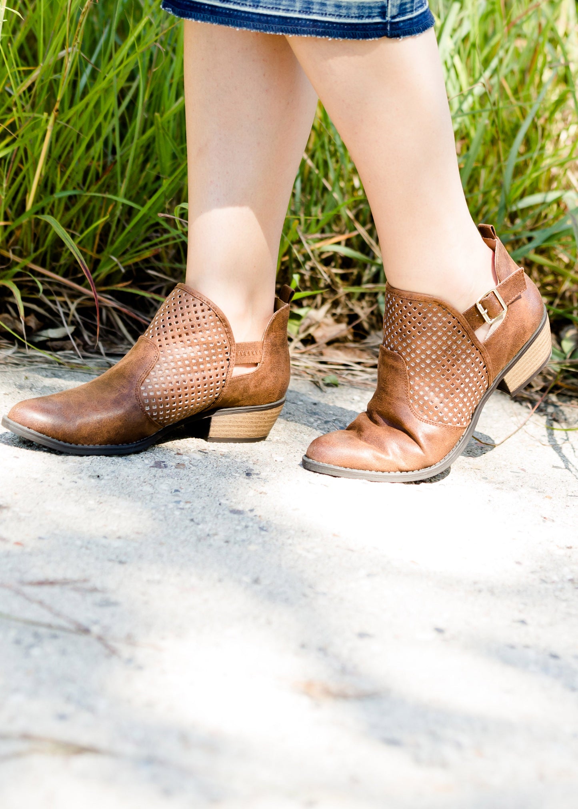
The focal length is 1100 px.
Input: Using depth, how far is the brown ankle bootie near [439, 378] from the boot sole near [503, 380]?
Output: 3.2 inches.
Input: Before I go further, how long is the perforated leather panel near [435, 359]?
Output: 5.4 inches.
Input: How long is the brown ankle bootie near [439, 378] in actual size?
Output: 9.5 inches.
